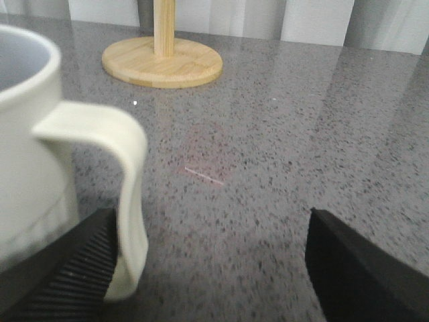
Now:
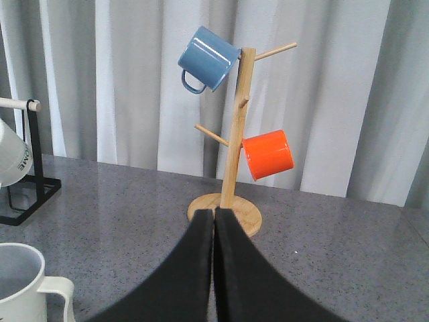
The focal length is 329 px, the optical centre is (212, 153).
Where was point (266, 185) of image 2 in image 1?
[232, 35]
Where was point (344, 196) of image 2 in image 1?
[341, 44]
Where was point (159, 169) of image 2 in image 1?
[72, 18]
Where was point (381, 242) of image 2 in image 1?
[401, 87]
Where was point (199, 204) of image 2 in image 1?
[121, 47]
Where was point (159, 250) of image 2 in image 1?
hidden
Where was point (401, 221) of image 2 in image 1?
[422, 67]
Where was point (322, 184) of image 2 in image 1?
[312, 27]
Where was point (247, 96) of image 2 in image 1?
out of view
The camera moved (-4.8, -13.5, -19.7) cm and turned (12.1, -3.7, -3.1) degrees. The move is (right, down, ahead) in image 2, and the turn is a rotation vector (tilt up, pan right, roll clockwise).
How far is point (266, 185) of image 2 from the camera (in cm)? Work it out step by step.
In image 1: (232, 35)
Lens distortion: small
Without the rotation = (232, 35) rotated by (-12.1, 3.7, 3.1) degrees = (256, 110)
Disparity in y = 110 - 185 = -75 px
Pixels from centre = 110 - 153 = -43 px
Depth = (focal length · move down - pixels from centre · move ahead) / disparity = (329 · (-13.5) - (-43) · (-19.7)) / (-75) = (-4441.5 - 847.1) / (-75) = -5288.6 / (-75) = 70.5 cm
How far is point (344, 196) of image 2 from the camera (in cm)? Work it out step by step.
In image 1: (341, 44)
Lens distortion: small
Without the rotation = (341, 44) rotated by (-12.1, 3.7, 3.1) degrees = (364, 123)
Disparity in y = 123 - 196 = -73 px
Pixels from centre = 123 - 153 = -30 px
Depth = (focal length · move down - pixels from centre · move ahead) / disparity = (329 · (-13.5) - (-30) · (-19.7)) / (-73) = (-4441.5 - 591) / (-73) = -5032.5 / (-73) = 68.9 cm
